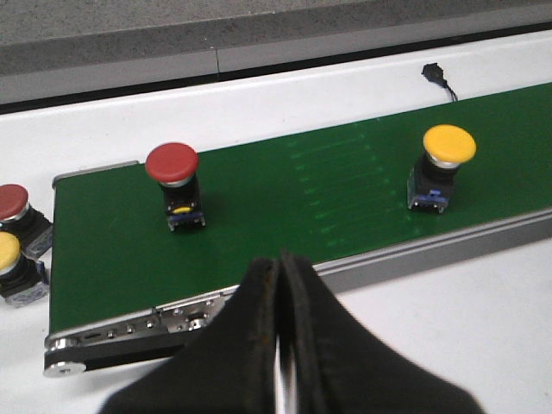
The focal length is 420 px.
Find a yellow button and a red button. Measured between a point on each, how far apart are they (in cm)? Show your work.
Yellow button: at (451, 144), depth ≈ 33.5 cm
Red button: at (173, 161), depth ≈ 31.8 cm
Gap in the image plane ≈ 21.4 cm
Depth gap = 33.5 - 31.8 = 1.7 cm
Straight-line distance = √(gap in the image plane² + depth gap²) = √(21.4² + 1.7²) = 21.5 cm
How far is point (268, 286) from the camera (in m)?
0.094
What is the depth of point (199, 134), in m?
0.528
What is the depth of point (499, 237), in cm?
40.2
